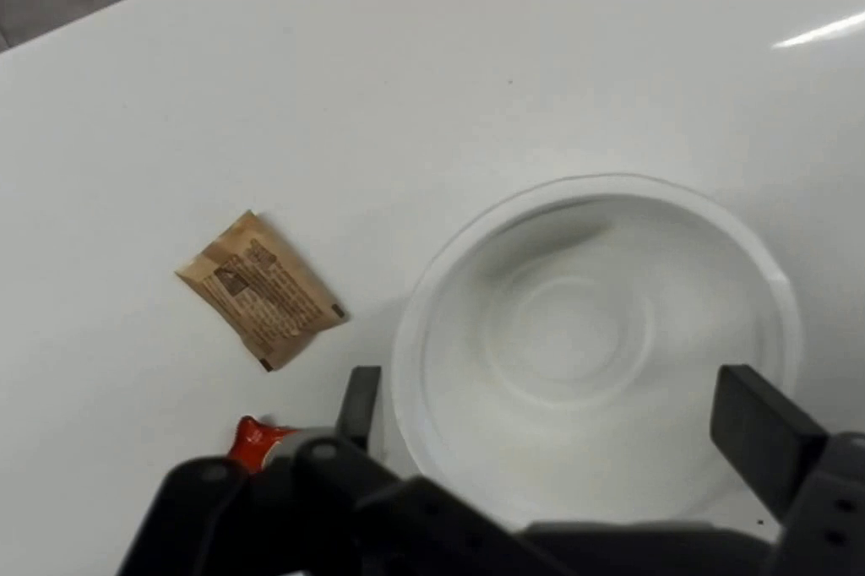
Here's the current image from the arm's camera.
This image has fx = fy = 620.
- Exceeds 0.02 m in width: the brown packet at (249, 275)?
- Yes.
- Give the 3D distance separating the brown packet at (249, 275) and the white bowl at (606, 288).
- 0.160 m
